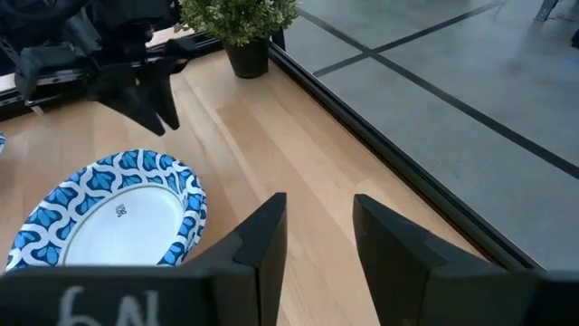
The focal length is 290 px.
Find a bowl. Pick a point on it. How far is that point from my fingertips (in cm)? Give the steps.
Where the fingertips would meet: at (315, 212), depth ≈ 10.9 cm
Bowl: at (113, 222), depth ≈ 33.3 cm
Ahead = object depth - fingertip depth = 33.3 - 10.9 = 22.4 cm
Right of the fingertips ≈ -21.0 cm
Down from the fingertips ≈ 4.9 cm
Straight-line distance = sqrt(ahead^2 + right^2 + down^2) = sqrt(22.4^2 + (-21.0)^2 + 4.9^2) = 31.1 cm
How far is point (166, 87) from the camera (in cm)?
32.7
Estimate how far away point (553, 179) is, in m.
1.37
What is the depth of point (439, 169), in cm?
146.7
